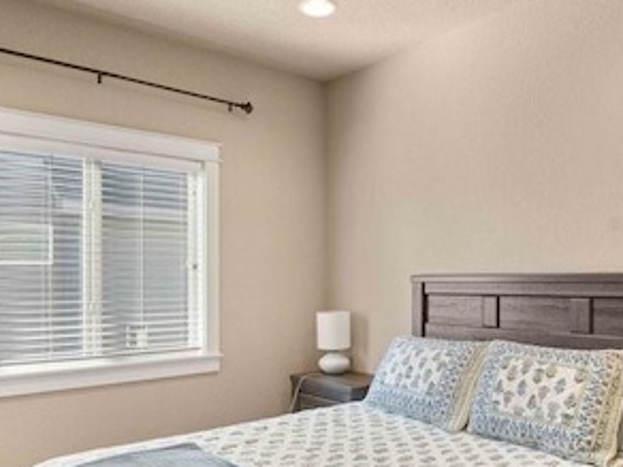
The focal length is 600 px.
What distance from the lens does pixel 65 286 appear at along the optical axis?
10.1ft

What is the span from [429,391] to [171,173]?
1.90 metres

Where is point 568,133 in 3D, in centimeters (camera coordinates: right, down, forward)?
(117, -45, 266)

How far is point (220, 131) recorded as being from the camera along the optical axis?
142 inches

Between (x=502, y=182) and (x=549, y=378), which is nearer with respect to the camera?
(x=549, y=378)

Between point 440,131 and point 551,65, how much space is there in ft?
2.28

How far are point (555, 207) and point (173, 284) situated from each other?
209cm

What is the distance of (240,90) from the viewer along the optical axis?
3.71 meters

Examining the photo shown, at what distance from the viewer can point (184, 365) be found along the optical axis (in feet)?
11.1

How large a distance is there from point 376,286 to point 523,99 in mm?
1387

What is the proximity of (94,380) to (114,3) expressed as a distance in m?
1.84

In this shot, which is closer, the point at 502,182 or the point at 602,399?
the point at 602,399

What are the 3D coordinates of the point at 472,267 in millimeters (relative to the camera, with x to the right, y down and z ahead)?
(845, 185, 3026)

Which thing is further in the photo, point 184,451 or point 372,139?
point 372,139

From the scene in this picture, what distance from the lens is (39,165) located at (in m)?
3.04

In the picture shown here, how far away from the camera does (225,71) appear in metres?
3.66

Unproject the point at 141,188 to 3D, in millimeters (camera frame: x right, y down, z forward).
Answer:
(-902, -225, 3362)

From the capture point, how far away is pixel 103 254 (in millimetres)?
3215

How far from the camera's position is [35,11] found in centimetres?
306

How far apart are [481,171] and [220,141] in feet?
4.98

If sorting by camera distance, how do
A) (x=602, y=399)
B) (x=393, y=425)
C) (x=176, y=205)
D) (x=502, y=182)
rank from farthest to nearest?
(x=176, y=205), (x=502, y=182), (x=393, y=425), (x=602, y=399)

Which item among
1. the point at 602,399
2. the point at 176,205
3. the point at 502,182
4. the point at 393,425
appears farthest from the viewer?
the point at 176,205

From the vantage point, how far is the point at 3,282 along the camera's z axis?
290 cm
